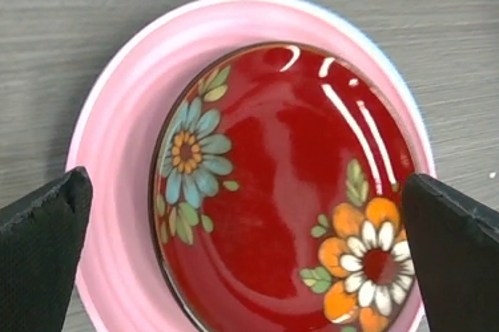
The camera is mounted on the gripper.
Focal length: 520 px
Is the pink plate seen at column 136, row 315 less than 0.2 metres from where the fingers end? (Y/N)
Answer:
Y
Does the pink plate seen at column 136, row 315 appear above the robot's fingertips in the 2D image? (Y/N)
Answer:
N
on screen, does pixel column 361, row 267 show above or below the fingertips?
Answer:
below
